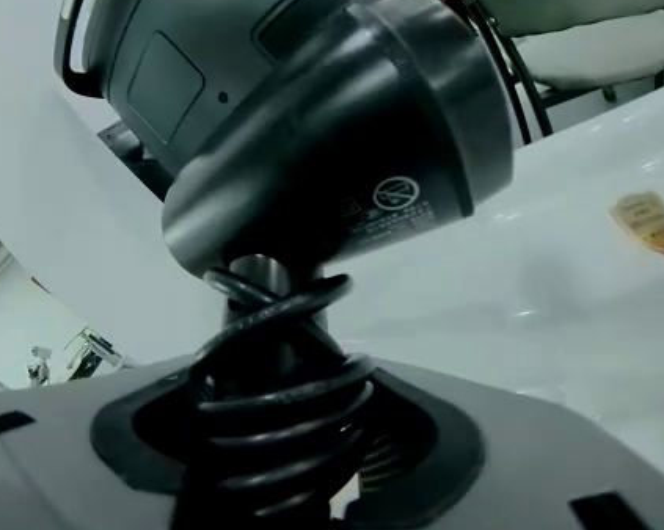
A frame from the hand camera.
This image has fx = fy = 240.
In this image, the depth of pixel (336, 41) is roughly 0.05 m.
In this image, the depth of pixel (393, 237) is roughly 0.10 m.
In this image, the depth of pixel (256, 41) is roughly 0.20 m.
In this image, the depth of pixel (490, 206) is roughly 0.17 m.
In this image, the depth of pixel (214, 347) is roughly 0.08 m.
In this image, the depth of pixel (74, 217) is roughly 0.23 m.
